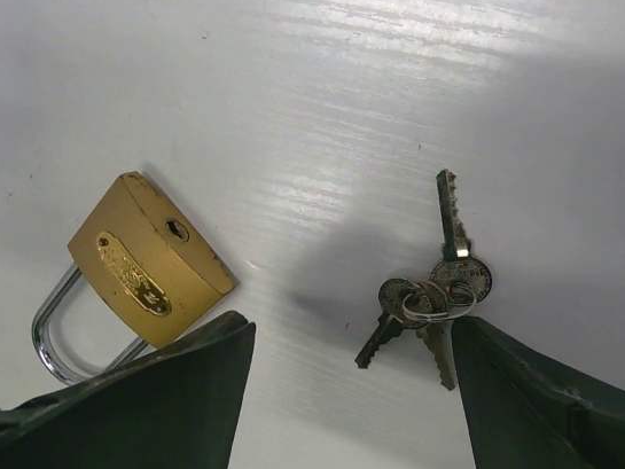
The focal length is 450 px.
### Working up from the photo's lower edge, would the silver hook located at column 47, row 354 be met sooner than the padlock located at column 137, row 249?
yes

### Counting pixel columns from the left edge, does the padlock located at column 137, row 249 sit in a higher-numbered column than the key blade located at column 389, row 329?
no

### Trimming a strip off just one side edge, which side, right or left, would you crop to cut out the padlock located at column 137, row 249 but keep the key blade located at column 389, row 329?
left

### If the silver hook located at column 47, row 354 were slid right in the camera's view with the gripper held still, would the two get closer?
yes

